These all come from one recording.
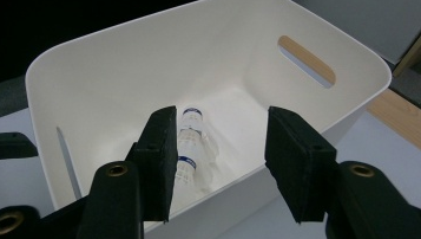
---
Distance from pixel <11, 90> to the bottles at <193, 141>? 121.4 cm
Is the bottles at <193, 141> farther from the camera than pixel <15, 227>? yes
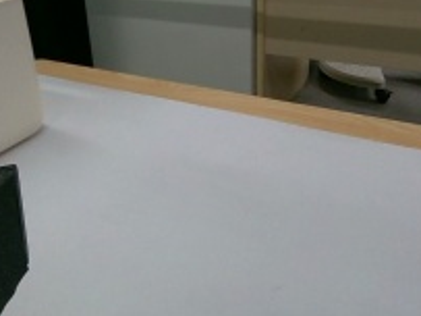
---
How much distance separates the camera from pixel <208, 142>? 46.0 cm
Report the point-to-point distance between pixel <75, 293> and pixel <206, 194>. 13.7 cm
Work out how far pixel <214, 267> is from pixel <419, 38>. 128.2 cm
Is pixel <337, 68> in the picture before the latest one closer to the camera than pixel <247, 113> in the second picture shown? yes
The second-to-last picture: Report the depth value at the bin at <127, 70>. 26.9 cm
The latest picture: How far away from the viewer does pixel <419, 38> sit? 134.9 cm
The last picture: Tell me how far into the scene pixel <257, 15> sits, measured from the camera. 152.1 cm
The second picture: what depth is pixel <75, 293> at 29.2 cm
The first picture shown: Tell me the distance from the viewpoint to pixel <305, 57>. 46.0 cm
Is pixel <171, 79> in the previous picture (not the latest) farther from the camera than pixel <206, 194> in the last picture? no
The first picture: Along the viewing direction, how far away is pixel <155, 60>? 28.2 cm
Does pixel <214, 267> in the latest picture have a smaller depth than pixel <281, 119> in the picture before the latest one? no
